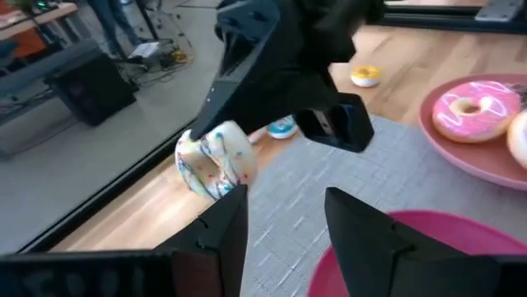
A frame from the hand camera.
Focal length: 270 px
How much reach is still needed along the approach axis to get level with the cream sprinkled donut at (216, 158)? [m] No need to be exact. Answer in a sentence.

For the fingertips to be even with the cream sprinkled donut at (216, 158), the arm must advance 0.03 meters.

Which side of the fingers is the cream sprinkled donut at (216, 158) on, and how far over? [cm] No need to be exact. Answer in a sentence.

Measured sideways from the fingers, the position of the cream sprinkled donut at (216, 158) is 4 centimeters left.

